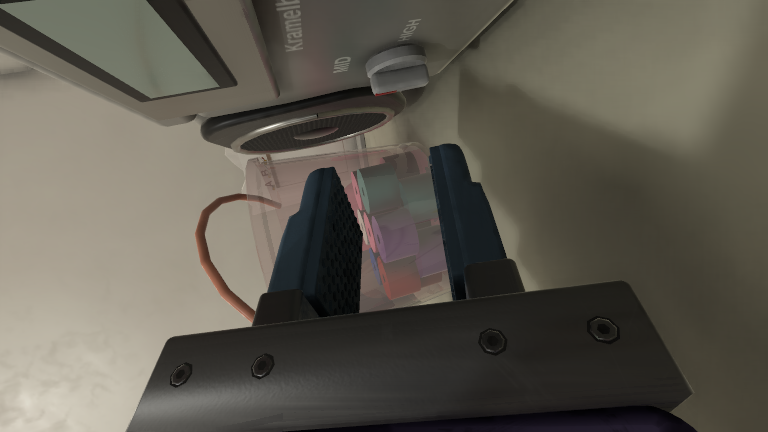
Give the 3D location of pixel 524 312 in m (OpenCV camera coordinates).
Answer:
(0.025, 0.017, 0.062)

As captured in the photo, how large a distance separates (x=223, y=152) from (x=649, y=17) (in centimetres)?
60.1

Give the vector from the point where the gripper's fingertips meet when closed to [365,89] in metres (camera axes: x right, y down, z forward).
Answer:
(-0.012, -0.054, 0.038)

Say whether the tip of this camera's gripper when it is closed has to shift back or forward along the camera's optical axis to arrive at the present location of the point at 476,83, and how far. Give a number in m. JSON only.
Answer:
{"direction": "forward", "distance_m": 0.035}

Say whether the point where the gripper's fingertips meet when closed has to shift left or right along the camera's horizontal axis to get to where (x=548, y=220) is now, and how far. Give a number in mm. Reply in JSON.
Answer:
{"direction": "right", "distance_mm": 64}

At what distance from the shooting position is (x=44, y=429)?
1.802 ft

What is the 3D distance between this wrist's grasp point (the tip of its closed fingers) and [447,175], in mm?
33

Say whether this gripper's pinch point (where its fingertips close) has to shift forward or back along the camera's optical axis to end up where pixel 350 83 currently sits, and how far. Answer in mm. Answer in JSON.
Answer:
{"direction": "forward", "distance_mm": 27}

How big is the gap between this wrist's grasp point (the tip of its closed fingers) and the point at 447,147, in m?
0.03

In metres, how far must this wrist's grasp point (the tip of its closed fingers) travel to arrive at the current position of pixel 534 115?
0.06

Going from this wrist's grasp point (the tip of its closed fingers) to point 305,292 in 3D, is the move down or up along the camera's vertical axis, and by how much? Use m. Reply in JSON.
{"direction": "down", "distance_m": 0.027}

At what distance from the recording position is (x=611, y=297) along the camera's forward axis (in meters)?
0.06

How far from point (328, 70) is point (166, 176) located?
545 millimetres

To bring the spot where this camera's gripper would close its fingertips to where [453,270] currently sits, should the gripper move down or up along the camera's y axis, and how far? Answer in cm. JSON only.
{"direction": "down", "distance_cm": 2.0}

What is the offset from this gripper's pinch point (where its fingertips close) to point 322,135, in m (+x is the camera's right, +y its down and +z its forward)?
(-0.046, -0.048, 0.108)

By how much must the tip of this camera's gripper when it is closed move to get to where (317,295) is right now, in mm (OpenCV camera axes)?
(-20, 28, -45)

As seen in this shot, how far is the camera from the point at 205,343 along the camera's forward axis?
73mm

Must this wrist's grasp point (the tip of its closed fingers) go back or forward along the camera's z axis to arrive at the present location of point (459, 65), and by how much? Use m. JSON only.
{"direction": "forward", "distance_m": 0.046}

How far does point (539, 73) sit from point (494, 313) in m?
0.10

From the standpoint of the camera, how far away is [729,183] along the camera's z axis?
7.6 cm
